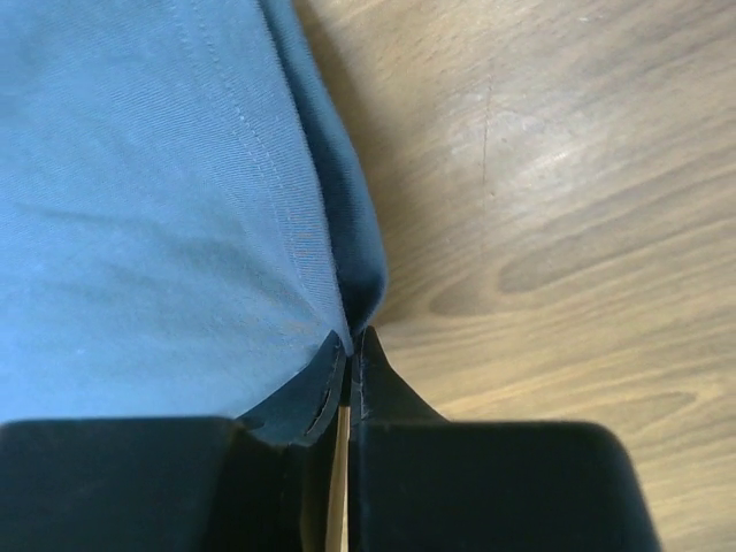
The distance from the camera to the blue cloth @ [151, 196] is 137 mm.
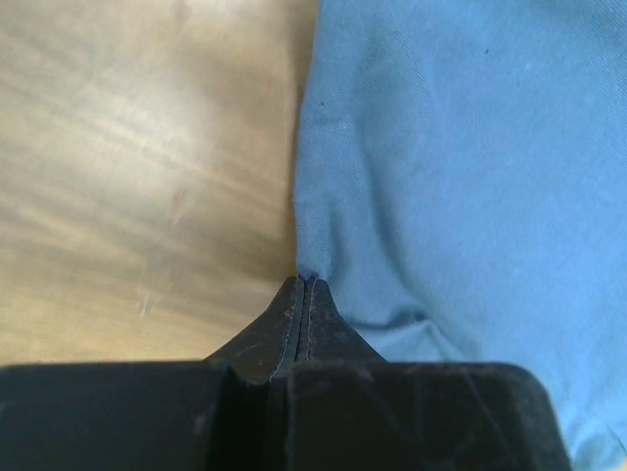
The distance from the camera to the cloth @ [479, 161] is 142 mm.
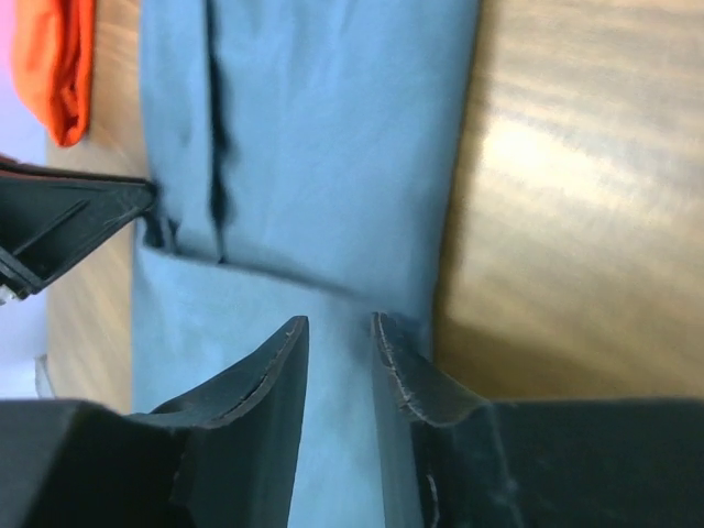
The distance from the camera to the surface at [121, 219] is 252 mm.
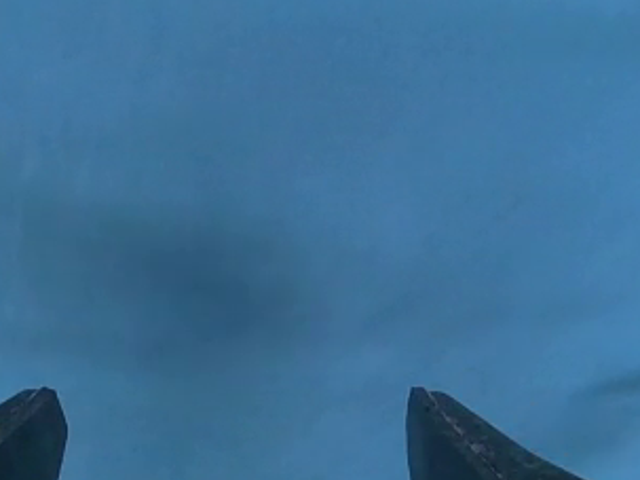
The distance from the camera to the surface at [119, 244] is 187 mm.
